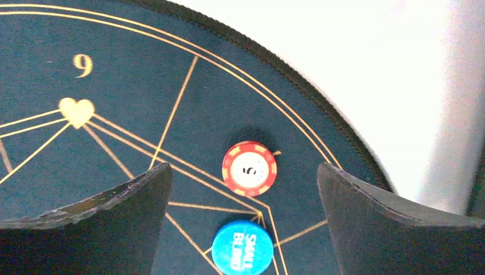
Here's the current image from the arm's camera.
how far is the hand from the blue-white chip at the finger tips
Give it in millimetres. Return JSON.
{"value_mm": 89}
